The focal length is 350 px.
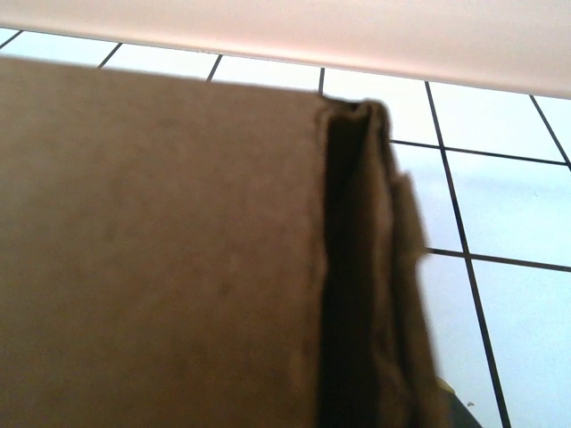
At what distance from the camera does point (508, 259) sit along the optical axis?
21.4cm

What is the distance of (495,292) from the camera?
0.653 ft

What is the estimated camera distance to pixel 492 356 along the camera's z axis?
0.580ft

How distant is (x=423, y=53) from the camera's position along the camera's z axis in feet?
1.154

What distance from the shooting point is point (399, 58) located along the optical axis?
0.356 meters

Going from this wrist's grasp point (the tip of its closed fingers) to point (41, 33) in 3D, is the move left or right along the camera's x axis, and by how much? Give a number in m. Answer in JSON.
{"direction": "left", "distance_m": 0.242}

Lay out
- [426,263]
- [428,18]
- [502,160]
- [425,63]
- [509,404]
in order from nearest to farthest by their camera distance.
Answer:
1. [509,404]
2. [426,263]
3. [502,160]
4. [428,18]
5. [425,63]

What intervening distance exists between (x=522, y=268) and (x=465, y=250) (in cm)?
3.4

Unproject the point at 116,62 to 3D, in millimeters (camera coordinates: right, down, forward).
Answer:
(-155, -142, 320)

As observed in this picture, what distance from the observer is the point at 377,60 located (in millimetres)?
358

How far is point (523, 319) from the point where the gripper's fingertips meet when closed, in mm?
161

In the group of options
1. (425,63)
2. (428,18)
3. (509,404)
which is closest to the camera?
(509,404)

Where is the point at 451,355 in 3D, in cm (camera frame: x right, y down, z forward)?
(8.4, 6.9, 17.6)

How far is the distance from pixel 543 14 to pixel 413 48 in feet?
0.365

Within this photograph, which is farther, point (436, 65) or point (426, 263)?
point (436, 65)

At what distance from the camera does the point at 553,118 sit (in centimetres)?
31.0

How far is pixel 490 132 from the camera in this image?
29.1 cm

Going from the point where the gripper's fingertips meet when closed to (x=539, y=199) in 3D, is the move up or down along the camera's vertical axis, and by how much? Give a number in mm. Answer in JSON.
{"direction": "up", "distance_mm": 47}

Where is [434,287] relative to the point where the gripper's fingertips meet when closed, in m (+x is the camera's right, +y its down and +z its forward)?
(0.083, 0.005, 0.105)

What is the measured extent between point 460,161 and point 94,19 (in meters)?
0.382

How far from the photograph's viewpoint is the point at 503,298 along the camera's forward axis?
197 millimetres

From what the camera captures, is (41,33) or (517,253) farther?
(41,33)

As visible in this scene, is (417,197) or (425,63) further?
(425,63)

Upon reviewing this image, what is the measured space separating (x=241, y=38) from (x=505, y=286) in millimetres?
323

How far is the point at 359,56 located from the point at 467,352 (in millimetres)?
296

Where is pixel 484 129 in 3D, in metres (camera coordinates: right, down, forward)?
(0.168, -0.074, 0.293)

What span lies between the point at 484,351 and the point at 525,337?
26 mm
